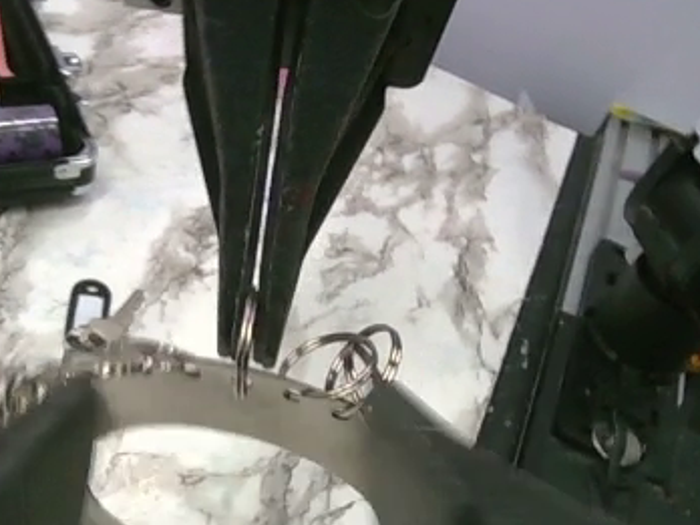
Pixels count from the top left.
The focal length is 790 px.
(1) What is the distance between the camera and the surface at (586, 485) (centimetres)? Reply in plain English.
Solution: In camera coordinates, the surface at (586, 485) has a depth of 44.9 centimetres.
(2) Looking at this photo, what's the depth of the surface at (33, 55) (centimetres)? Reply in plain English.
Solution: The z-distance from the camera to the surface at (33, 55) is 50.4 centimetres.
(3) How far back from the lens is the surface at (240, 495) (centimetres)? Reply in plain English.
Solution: Looking through the camera, the surface at (240, 495) is about 37.4 centimetres away.
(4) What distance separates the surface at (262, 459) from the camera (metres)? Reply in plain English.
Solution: The surface at (262, 459) sits 0.392 metres from the camera.
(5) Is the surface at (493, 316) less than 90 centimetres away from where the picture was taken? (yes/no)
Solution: yes
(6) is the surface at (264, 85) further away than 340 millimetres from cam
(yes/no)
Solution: no
